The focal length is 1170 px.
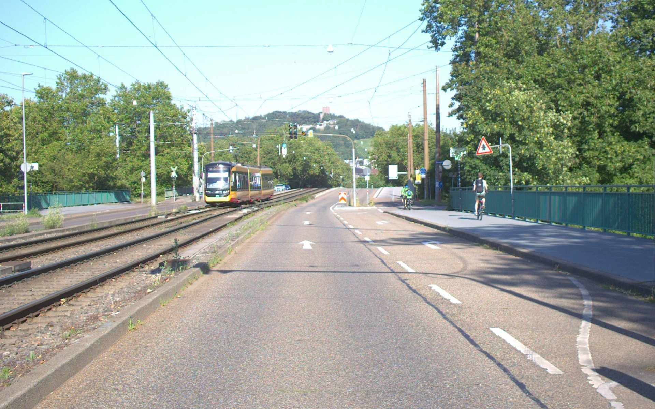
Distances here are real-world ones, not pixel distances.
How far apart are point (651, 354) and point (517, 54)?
60.8 meters

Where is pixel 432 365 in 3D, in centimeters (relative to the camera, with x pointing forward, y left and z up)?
(1023, -94, -144)

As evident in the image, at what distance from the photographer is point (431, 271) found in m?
22.0

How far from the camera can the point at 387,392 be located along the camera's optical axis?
8769 millimetres

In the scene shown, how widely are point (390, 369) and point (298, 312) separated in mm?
4557

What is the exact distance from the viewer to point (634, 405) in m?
8.36

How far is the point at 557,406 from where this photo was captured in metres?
8.35

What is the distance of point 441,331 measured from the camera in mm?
12614

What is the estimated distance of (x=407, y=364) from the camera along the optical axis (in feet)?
33.7

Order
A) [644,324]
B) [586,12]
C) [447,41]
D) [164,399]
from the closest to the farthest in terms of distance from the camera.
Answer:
[164,399] → [644,324] → [586,12] → [447,41]

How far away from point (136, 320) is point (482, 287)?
7.70 m

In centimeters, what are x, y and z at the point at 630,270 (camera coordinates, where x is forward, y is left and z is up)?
(1999, -522, -120)

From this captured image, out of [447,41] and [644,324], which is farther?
[447,41]

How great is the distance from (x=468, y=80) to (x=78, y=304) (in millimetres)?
55603

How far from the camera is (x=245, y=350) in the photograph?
36.2ft

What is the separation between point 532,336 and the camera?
1230 cm

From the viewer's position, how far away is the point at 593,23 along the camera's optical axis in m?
68.5

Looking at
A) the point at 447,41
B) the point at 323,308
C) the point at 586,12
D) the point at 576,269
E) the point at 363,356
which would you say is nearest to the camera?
the point at 363,356

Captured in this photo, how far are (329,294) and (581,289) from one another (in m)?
4.25

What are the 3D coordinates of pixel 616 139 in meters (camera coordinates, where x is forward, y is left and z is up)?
(67.20, -16.76, 3.47)

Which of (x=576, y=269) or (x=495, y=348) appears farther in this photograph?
(x=576, y=269)

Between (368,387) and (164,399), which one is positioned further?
(368,387)

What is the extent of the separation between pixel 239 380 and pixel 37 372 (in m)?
1.57
